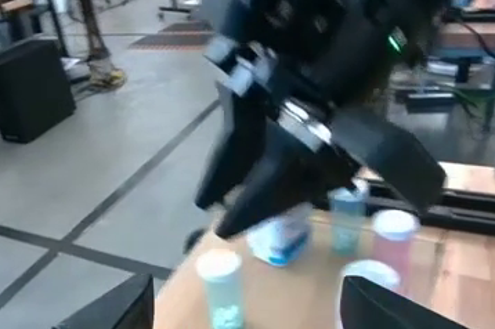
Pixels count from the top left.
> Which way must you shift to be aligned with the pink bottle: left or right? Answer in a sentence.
I'd say right.
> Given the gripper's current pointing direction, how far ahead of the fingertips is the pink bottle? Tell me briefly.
About 19.1 centimetres along the axis.
